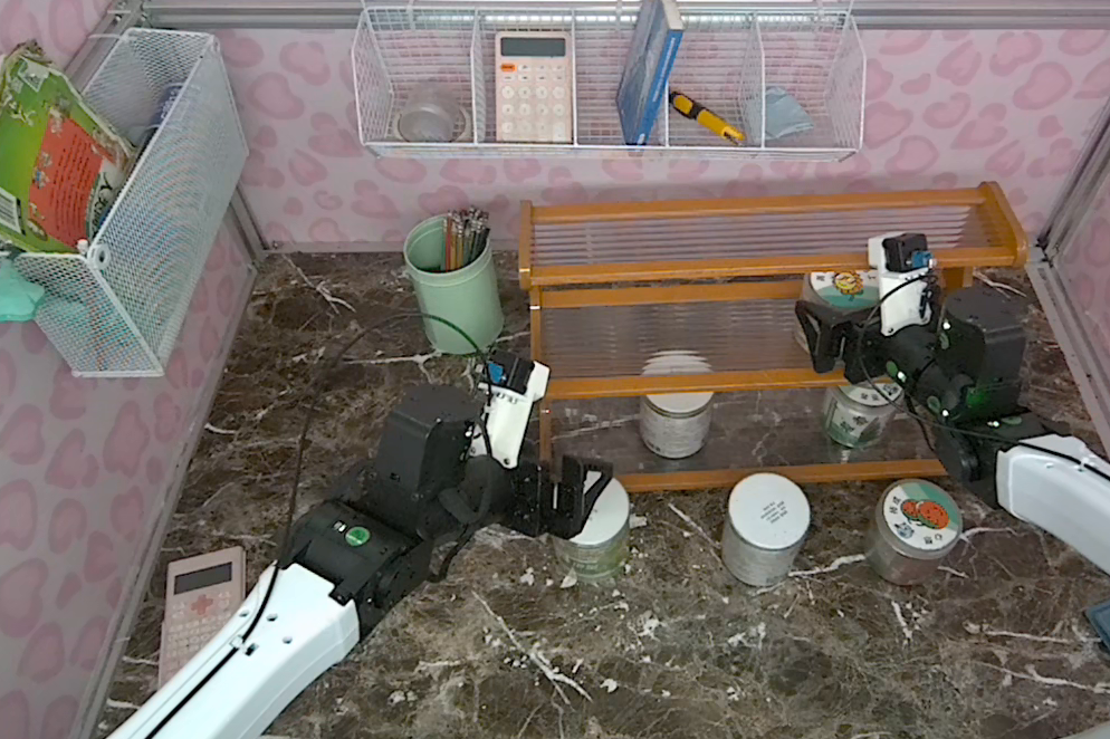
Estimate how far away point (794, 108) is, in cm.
103.0
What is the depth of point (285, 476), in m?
1.00
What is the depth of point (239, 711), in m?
0.46
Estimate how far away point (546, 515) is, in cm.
68.4
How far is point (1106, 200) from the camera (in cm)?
116.3
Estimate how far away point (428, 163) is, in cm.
117.8
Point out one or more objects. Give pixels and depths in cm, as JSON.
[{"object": "strawberry lid seed jar", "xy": [912, 512], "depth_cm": 86.4}, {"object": "tall white tin jar", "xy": [765, 529], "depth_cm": 84.5}, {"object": "white mesh side basket", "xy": [117, 306], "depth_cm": 74.2}, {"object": "clear tape roll", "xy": [423, 123], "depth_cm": 97.9}, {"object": "mint star-shaped toy", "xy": [9, 297], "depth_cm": 63.7}, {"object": "yellow utility knife", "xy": [685, 105], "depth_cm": 98.7}]
